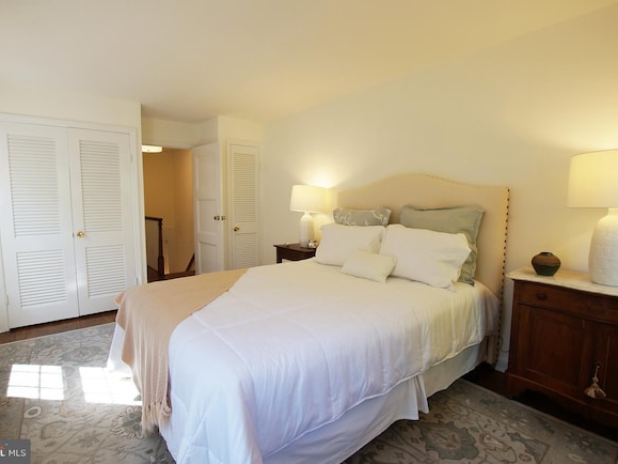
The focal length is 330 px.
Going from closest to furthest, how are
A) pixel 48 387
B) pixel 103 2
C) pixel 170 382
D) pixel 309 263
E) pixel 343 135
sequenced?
pixel 170 382 → pixel 103 2 → pixel 48 387 → pixel 309 263 → pixel 343 135

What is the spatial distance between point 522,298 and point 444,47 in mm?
1821

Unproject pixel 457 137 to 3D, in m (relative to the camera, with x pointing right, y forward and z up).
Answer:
(1.18, 2.68, 0.76)

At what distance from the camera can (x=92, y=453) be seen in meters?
1.62

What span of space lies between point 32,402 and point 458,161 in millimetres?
3427

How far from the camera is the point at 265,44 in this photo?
230 centimetres

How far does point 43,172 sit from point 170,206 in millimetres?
3673

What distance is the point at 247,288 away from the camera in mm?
2125

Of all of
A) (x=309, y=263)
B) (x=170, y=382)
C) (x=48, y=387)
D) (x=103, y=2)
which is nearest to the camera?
(x=170, y=382)

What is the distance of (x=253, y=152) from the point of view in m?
4.61

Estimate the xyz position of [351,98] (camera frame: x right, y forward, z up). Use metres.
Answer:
(0.44, 3.47, 1.40)

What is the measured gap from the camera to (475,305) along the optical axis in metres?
2.21

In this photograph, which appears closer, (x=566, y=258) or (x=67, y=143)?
(x=566, y=258)

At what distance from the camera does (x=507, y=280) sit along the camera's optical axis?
2.49 m

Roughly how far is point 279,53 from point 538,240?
2.28m

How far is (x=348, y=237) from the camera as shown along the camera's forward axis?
9.36 ft

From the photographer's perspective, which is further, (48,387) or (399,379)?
(48,387)

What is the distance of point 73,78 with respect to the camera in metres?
2.89

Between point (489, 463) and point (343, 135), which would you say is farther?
point (343, 135)

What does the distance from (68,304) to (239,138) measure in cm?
281

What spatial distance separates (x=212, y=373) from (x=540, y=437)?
182 centimetres

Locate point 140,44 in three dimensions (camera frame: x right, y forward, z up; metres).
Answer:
(-1.19, 2.27, 1.32)

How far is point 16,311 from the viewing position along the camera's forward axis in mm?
3144
